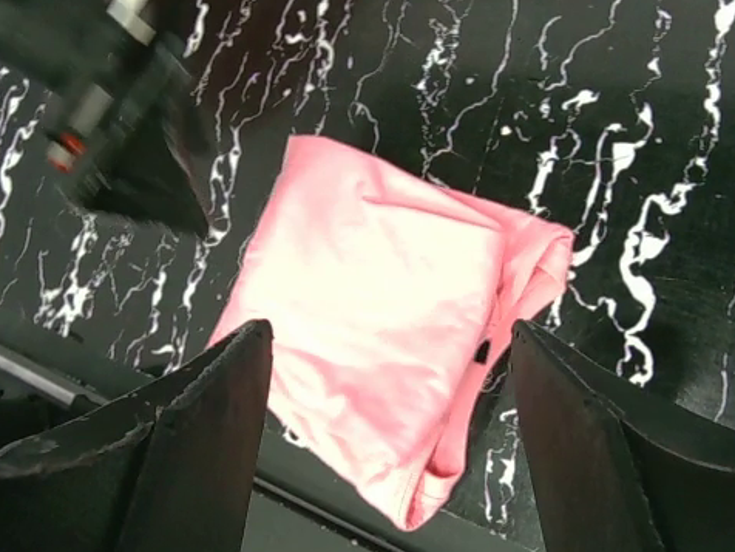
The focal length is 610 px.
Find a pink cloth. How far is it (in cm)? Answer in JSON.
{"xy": [382, 274], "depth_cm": 39.9}
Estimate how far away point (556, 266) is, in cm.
38.3
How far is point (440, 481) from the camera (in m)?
0.377
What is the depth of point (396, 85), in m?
0.459
